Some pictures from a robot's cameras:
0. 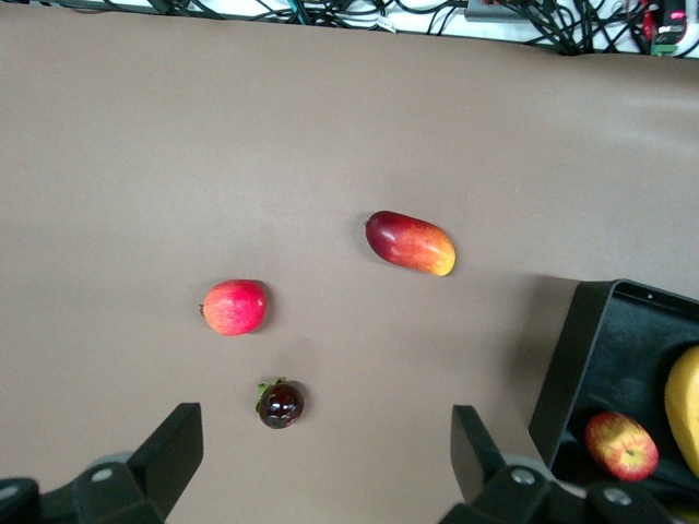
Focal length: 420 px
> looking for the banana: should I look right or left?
Right
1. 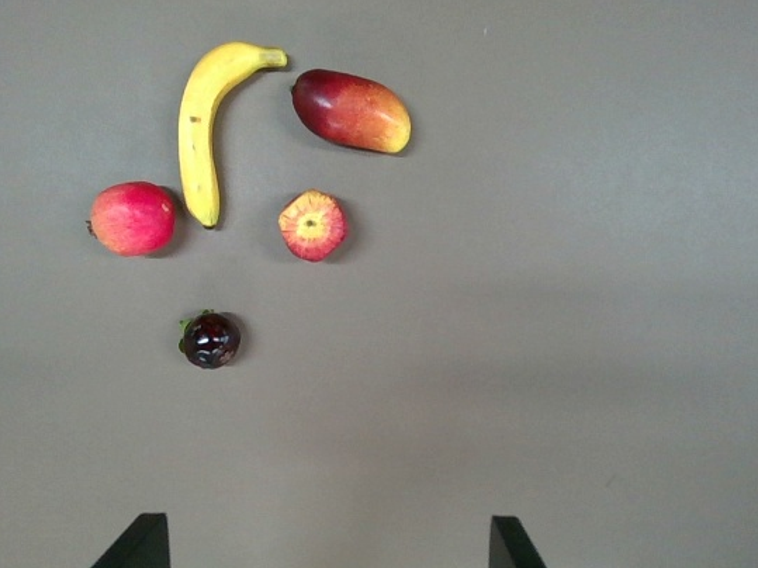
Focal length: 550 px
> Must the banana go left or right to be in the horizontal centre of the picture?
Right
